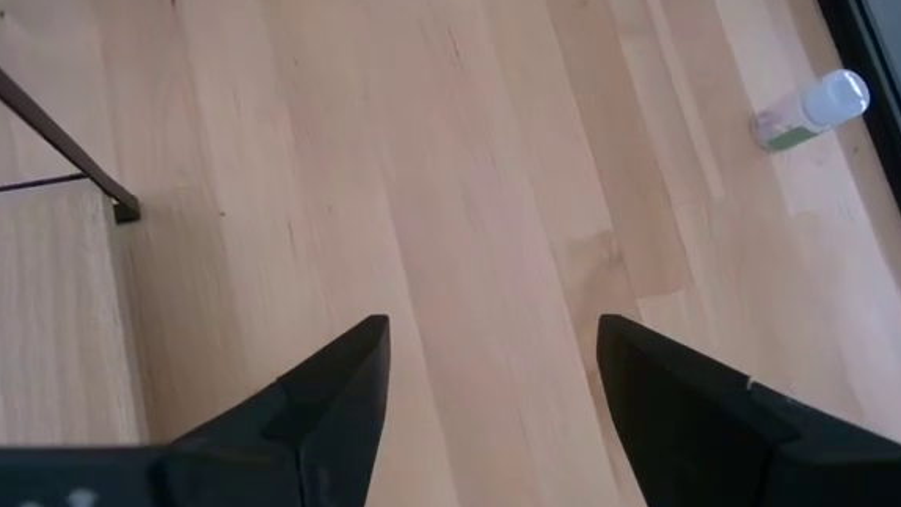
Q1. How wide should I open the fingers to get around the white-capped bottle?
A1. roughly 29 mm

Q2. Compute the depth of the green label in camera coordinates.
A2. roughly 347 mm

